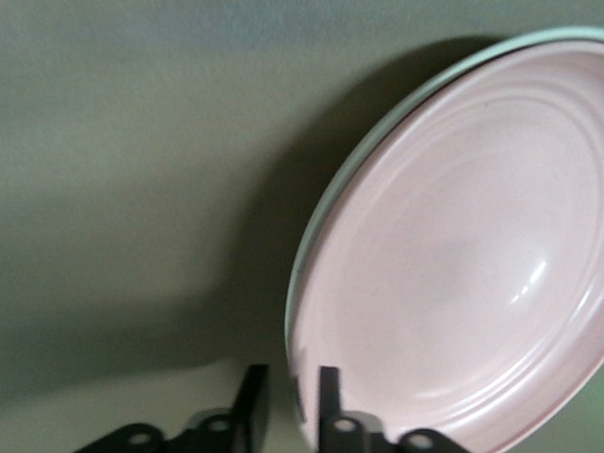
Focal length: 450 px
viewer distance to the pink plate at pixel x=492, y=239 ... 180 millimetres
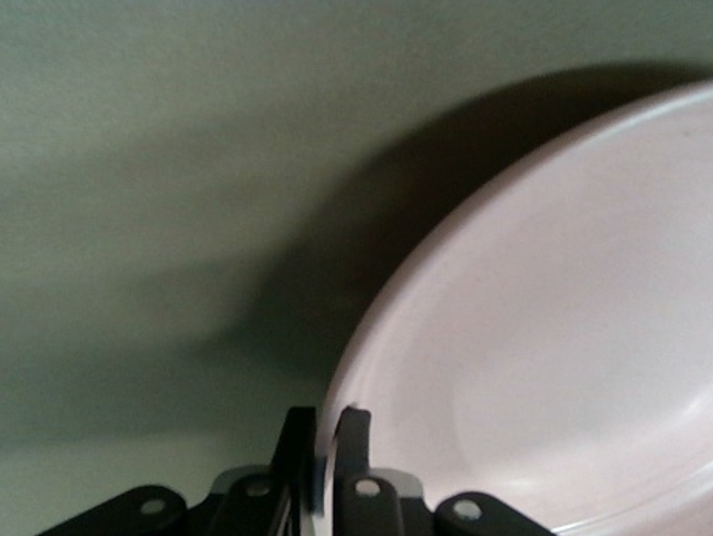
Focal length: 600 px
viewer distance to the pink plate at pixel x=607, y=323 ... 171 millimetres
